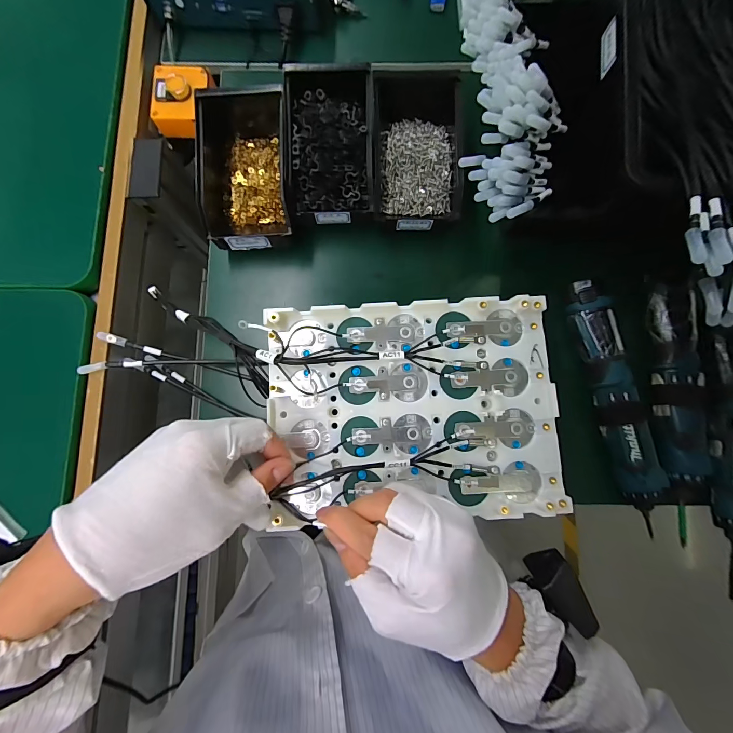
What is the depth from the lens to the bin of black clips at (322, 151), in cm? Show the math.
Edges: (329, 65), (331, 213)
True size across the line of sight: about 18.4 cm
Size in pixels = sqrt((331 - 329)^2 + (213 - 65)^2) = 148 px
Focal length: about 350 px
Depth = focal length * true size / size in pixels = 350 * 18.4 / 148 = 43.5 cm
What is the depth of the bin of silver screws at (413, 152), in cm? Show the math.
Edges: (422, 64), (421, 219)
True size across the line of sight: about 19.5 cm
Size in pixels = sqrt((422 - 421)^2 + (219 - 64)^2) = 155 px
Depth = focal length * true size / size in pixels = 350 * 19.5 / 155 = 44.0 cm
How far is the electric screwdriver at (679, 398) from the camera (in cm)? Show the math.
Edges: (667, 283), (686, 545)
True size across the line of sight: about 30.2 cm
Size in pixels = sqrt((686 - 667)^2 + (545 - 283)^2) = 263 px
Depth = focal length * true size / size in pixels = 350 * 30.2 / 263 = 40.2 cm
